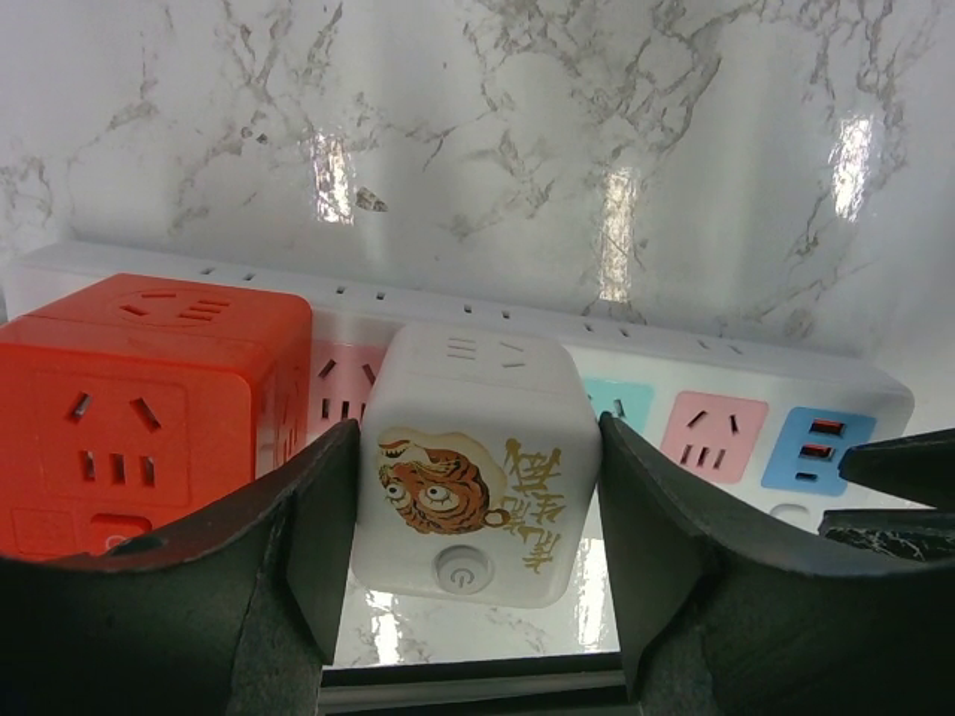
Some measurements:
From the camera's view, compared with the socket at column 746, row 360, is the plug at column 478, row 455 right or left?
[1] left [2] right
1
Will the fingertips stop short of the socket at column 746, row 360 if the gripper is pushed forward 0.8in?
[1] No [2] Yes
2
Is the gripper to the right or left of the orange cube adapter at column 151, row 404 in the image?
[1] right [2] left
1
Is the socket at column 746, row 360 closer to the camera than the plug at column 478, row 455? Pick closer if so, farther if not.
[1] farther [2] closer
1
Looking at the orange cube adapter at column 151, row 404, would the socket at column 746, row 360 have to come closer to the camera or go farther from it to end up there?
[1] farther [2] closer
2
